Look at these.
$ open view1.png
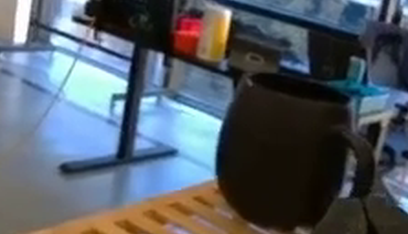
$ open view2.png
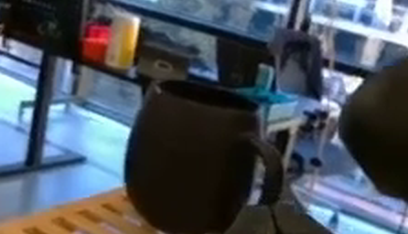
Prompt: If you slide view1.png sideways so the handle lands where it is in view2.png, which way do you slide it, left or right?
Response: Left.

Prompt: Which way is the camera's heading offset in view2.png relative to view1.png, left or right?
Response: Right.

